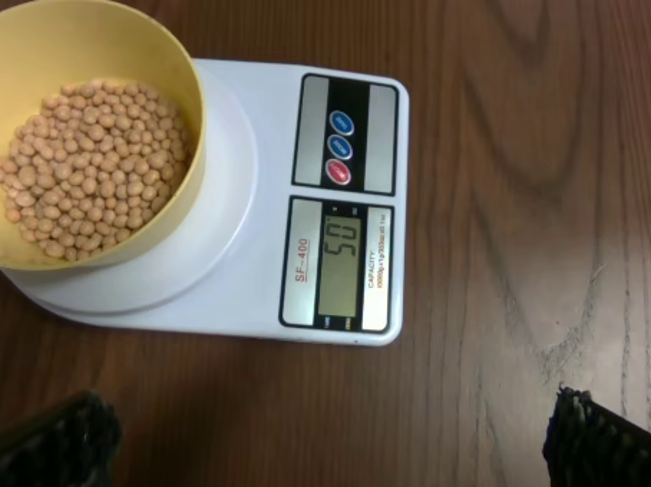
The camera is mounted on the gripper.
### find the forward offset of the white scale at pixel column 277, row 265 from the fingertips along the gripper's axis
Answer in inches. Answer in a sentence.
The axial distance from the jaws to the white scale is 5.4 inches.

### Identify whether the yellow bowl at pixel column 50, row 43 is left or right of the gripper in the image. Answer in a sentence.
Compared with the jaws, the yellow bowl is off to the left.

### Please report the left/right offset of the white scale from the gripper. Answer in inches. Answer in a sentence.
The lateral shift required before the jaws line up with the white scale is 1.1 inches to the left.

### you need to point at the yellow bowl - up or down in your camera picture? Answer in a sentence.
In image space, the end effector points at the yellow bowl after moving up.

### Is the display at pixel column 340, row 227 positioned less than 3.7 inches from the arm's fingertips? Yes or no?
no

